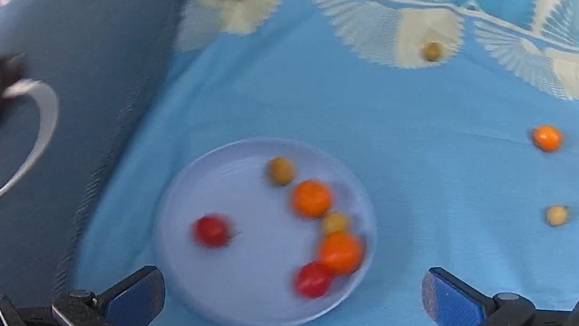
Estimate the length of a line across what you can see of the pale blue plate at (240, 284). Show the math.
Physical span ≈ 19.3 cm
Edge pixels: (157, 219), (374, 249)
Span in pixels = √((374 − 157)² + (249 − 219)²) = 219 px
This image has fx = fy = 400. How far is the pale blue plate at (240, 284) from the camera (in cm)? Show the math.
Distance = focal length × physical span / span in pixels = 400 × 19.3 / 219 = 35.3 cm
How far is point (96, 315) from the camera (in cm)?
8.1
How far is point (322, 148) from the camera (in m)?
0.43
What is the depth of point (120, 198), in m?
0.36
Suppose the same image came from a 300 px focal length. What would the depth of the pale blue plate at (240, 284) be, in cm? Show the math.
Distance = focal length × physical span / span in pixels = 300 × 19.3 / 219 = 26.4 cm
